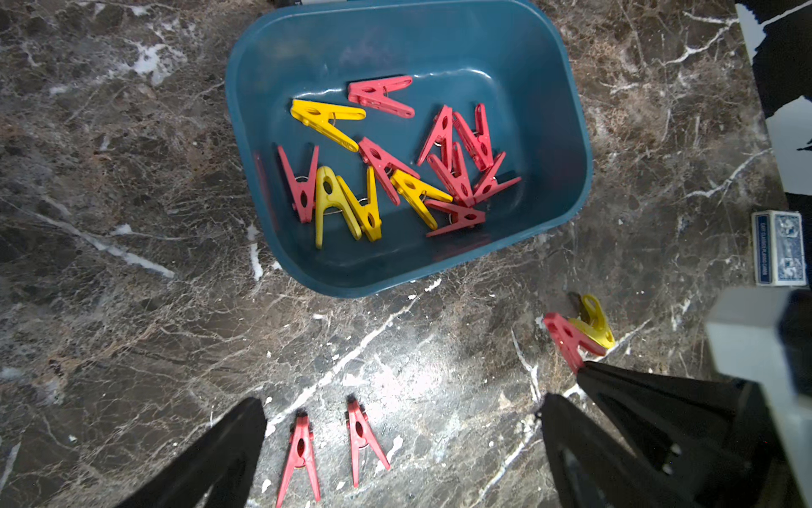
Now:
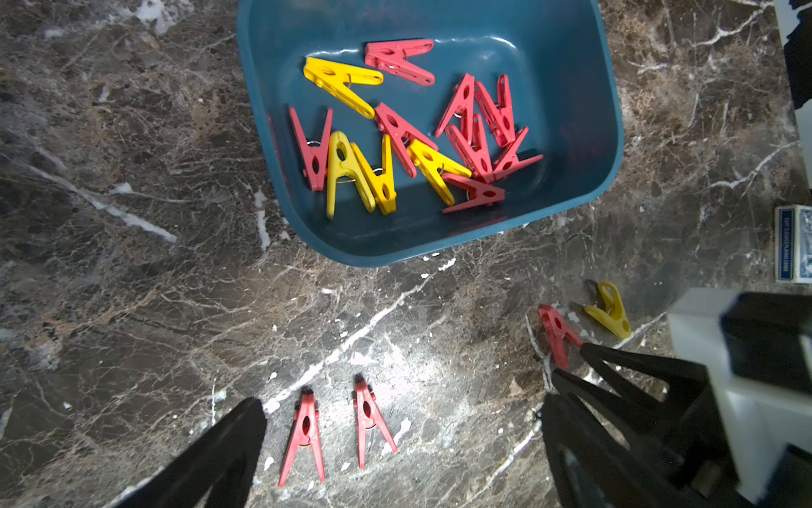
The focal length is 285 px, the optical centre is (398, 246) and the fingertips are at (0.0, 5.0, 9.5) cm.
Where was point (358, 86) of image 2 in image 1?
[342, 122]
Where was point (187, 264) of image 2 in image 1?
[185, 297]
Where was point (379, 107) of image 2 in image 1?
[362, 141]
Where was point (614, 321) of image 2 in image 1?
[597, 332]
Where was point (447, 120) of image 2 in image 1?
[427, 149]
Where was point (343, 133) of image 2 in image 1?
[329, 168]
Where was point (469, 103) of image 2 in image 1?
[448, 132]
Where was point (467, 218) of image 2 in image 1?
[451, 241]
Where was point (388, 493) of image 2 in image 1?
out of view
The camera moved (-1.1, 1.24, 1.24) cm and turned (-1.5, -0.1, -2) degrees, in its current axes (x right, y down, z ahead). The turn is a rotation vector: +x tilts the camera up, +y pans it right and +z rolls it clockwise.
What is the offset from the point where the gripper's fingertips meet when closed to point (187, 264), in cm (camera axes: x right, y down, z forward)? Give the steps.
Same point in image 1: (185, 297)
Lens distortion: small, but non-square pixels can throw off triangulation
Depth by eye ≈ 18.9 cm
Right of the camera = (x - centre x) * depth / focal length = (187 - 398) * 18.9 / 285 = -14.0 cm
Down from the camera = (y - centre y) * depth / focal length = (264 - 246) * 18.9 / 285 = 1.2 cm
From the fingertips = (right, down, depth) - fingertips = (-14.0, 1.2, 18.9) - (0.0, 5.0, 9.5) = (-14.0, -3.8, 9.4) cm
Between the fingers? no
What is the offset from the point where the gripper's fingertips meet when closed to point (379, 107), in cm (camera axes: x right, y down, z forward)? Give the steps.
Same point in image 1: (362, 141)
Lens distortion: small
Corrected for the turn = (362, 141) rotated by (1.5, 0.1, 2) degrees = (366, 131)
Disparity in y = 131 - 107 = 24 px
Pixels from centre = 131 - 246 = -115 px
Depth = (focal length * move down - pixels from centre * move ahead) / disparity = (285 * 1.24 - (-115) * 1.24) / 24 = (353.4 - (-142.6)) / 24 = 496 / 24 = 20.7 cm
Right of the camera ≈ -1.4 cm
Down from the camera ≈ -9.5 cm
From the fingertips = (right, down, depth) - fingertips = (-1.4, -9.5, 20.7) - (0.0, 5.0, 9.5) = (-1.4, -14.5, 11.2) cm
Between the fingers? no
